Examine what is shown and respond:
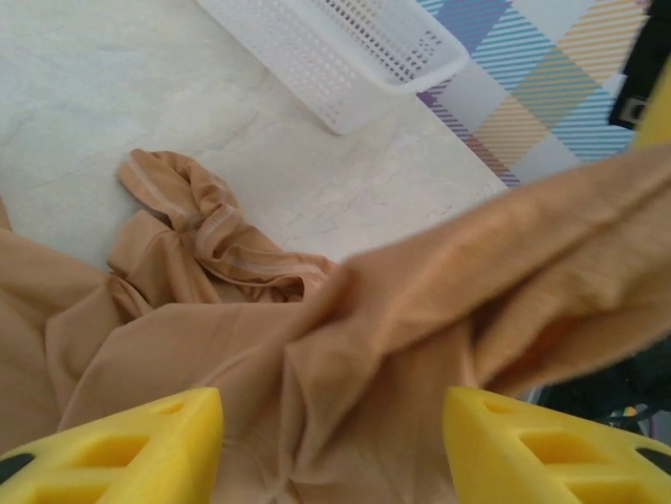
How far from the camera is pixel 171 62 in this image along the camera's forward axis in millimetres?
444

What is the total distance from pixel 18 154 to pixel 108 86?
0.380ft

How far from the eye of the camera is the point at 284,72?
0.493m

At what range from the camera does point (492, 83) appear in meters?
0.658

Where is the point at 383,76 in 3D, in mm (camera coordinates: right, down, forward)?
(82, -271, 627)

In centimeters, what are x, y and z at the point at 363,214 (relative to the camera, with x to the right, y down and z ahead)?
(3.7, -4.2, 45.0)

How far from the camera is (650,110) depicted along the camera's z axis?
0.314ft

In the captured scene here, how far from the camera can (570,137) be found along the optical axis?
62.5 cm

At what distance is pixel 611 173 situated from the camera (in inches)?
3.24

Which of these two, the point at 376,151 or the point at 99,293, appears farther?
the point at 376,151

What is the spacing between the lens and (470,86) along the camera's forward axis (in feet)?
2.233

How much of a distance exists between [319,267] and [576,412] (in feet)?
1.045

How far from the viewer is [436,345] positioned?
0.097 meters

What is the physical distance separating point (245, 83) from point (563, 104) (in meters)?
0.469

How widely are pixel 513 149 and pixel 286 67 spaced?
41.2 cm

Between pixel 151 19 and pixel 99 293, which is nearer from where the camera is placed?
pixel 99 293

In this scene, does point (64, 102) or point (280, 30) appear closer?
point (64, 102)

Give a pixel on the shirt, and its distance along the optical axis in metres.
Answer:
(204,225), 0.289 metres
